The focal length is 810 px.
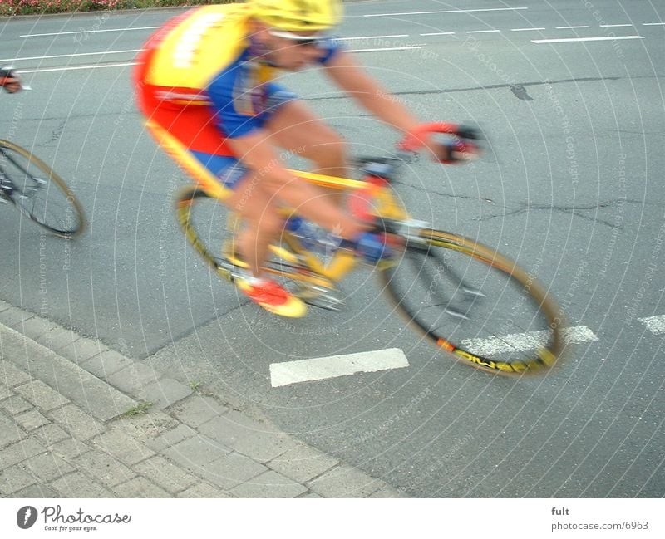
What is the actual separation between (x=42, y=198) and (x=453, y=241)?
10.6ft

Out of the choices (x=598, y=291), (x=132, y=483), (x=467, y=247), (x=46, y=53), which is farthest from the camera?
(x=46, y=53)

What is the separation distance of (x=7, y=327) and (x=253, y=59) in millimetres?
2178

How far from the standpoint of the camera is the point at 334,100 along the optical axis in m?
8.48

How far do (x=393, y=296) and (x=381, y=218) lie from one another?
671 mm

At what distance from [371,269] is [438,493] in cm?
171

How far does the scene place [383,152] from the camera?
689 centimetres

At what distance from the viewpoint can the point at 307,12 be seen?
3.45 meters

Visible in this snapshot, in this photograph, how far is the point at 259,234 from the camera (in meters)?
4.15

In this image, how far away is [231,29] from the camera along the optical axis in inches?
145

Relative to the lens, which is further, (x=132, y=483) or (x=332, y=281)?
(x=332, y=281)

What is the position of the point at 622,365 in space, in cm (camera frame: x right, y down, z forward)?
(145, 48, 407)

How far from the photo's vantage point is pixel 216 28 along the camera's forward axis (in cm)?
374

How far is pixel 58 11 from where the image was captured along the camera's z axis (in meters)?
16.3

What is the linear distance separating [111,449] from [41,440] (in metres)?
0.31

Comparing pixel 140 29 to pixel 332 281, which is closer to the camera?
pixel 332 281

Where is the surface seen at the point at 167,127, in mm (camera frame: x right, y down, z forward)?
(-820, -706, 4031)

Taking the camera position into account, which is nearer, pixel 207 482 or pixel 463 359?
pixel 207 482

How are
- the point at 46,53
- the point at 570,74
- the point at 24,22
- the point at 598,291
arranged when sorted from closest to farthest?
the point at 598,291 → the point at 570,74 → the point at 46,53 → the point at 24,22

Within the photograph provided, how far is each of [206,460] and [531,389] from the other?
1598 millimetres

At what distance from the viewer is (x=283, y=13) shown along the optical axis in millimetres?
3432

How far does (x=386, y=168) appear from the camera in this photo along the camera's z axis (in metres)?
3.81

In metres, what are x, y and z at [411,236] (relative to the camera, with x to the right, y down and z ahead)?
(0.37, -0.15, 3.77)
